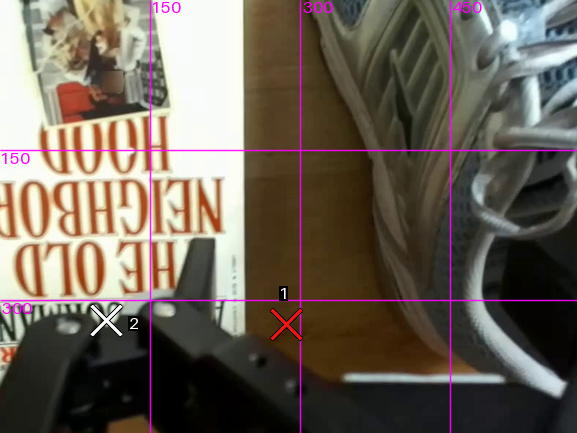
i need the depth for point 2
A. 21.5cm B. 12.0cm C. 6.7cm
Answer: A
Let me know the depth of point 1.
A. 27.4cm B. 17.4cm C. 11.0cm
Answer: A
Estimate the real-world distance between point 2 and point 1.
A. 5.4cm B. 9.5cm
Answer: B
